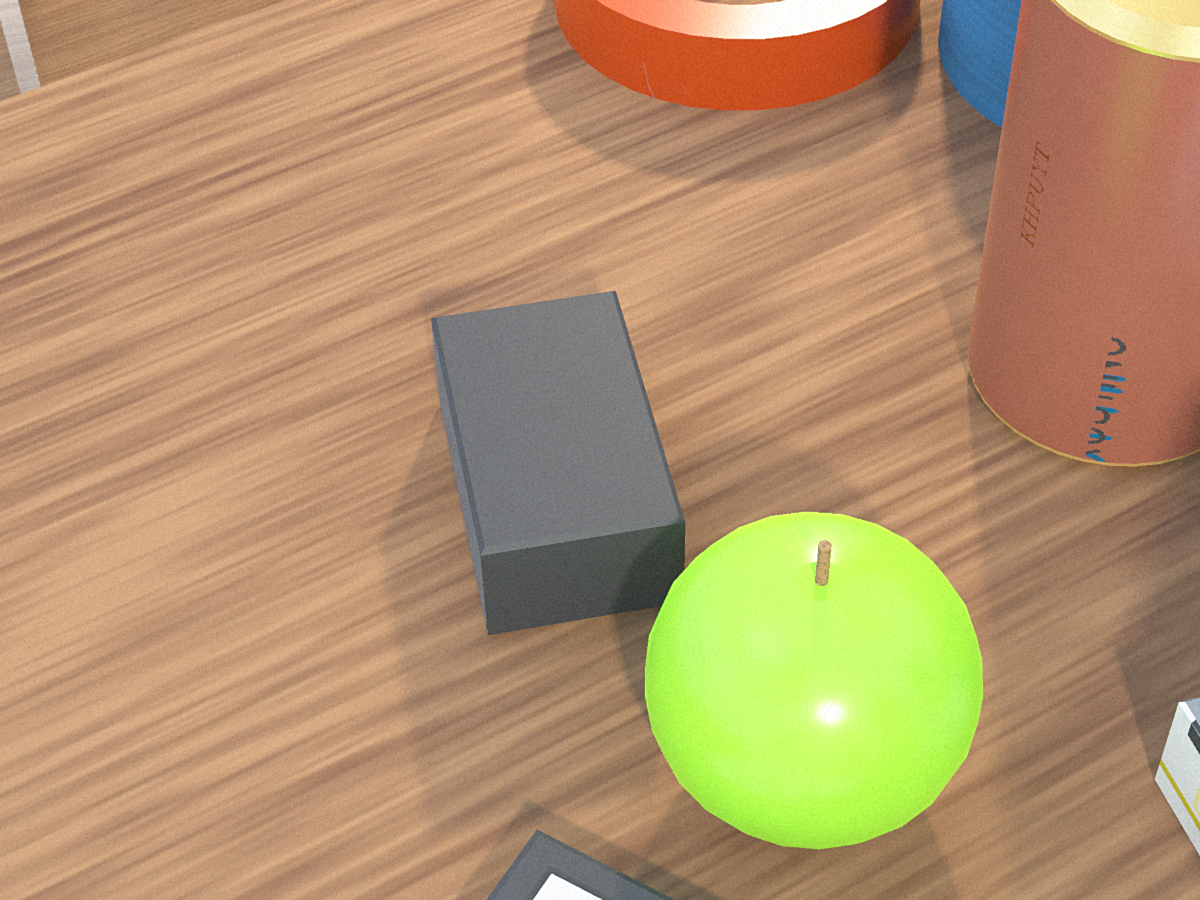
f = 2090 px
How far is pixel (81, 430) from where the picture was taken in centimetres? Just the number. 49.8
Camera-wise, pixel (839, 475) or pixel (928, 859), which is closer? pixel (928, 859)
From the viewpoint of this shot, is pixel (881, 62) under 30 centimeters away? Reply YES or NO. NO
